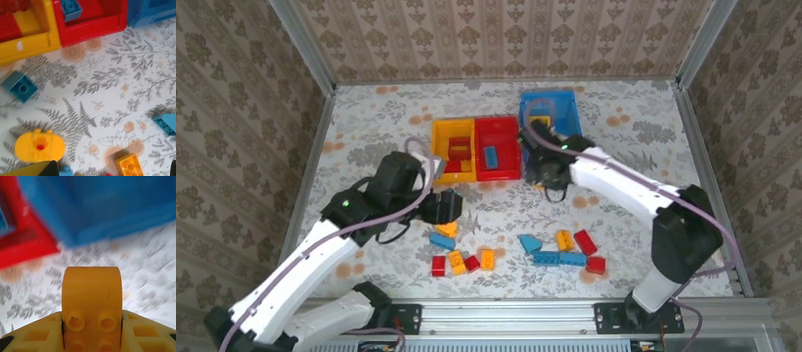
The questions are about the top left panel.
the orange brick at (130, 167) distance from viewpoint: 288 mm
the blue brick at (19, 86) width (real): 41 mm
